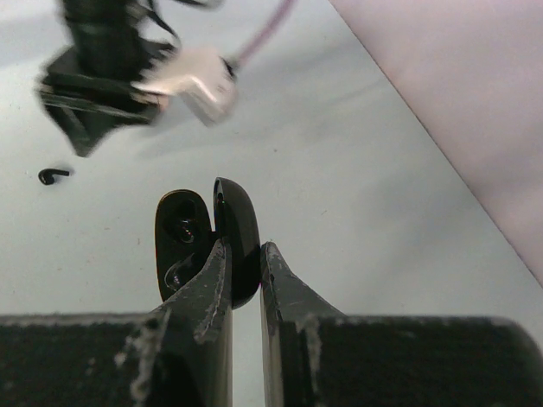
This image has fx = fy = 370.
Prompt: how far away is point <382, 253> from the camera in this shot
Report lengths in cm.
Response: approximately 50 cm

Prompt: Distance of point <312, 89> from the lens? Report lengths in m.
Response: approximately 0.56 m

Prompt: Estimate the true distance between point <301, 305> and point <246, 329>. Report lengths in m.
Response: approximately 0.35 m

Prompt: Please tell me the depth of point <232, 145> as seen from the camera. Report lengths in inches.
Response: approximately 19 in

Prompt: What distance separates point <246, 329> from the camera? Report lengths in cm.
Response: approximately 41 cm

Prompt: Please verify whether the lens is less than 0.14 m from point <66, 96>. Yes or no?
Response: no

